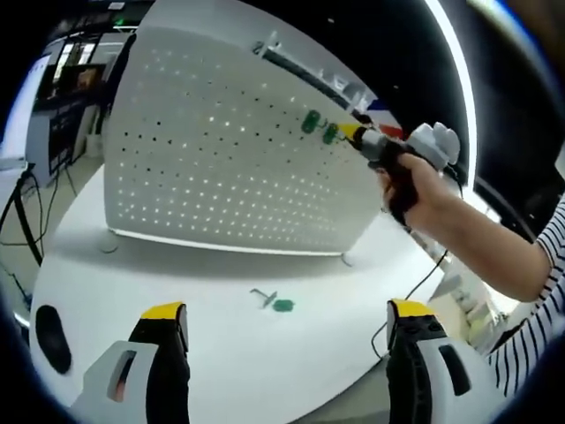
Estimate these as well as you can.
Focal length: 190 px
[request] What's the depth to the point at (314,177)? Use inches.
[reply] About 14.9 in.
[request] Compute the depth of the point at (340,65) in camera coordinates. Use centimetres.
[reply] I'd estimate 234.2 cm.
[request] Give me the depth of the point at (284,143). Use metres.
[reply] The camera is 0.307 m from the point at (284,143).
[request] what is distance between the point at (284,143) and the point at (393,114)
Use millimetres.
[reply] My estimate is 4431 mm.
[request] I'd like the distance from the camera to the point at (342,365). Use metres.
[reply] Around 0.273 m.
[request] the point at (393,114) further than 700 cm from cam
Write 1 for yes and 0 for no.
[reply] 0
